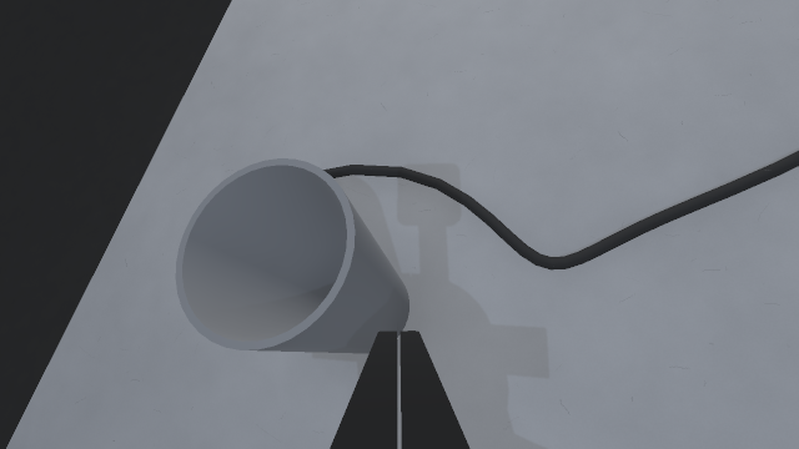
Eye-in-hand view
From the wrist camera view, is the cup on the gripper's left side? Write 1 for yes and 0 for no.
1
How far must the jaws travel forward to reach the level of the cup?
93 mm
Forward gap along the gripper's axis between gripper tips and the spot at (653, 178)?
120 mm
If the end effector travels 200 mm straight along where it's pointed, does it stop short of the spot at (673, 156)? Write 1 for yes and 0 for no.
0
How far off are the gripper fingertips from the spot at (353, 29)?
281 mm
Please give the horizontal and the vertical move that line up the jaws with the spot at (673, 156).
150 mm right, 39 mm up
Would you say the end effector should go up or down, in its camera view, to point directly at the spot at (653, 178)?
up
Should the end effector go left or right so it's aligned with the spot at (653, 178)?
right
